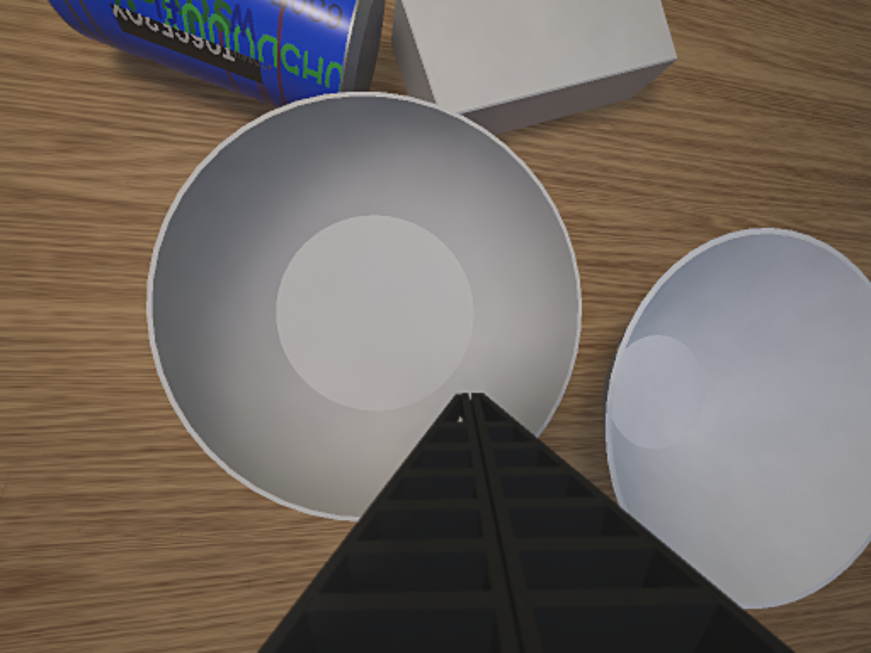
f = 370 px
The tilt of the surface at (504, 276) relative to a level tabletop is 60 deg.
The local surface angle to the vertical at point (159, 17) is 32 deg.
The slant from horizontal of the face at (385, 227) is 0 deg.
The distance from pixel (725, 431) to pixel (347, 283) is 10 in.
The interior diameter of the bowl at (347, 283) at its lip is 6 in.
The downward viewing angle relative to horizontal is 79 deg.
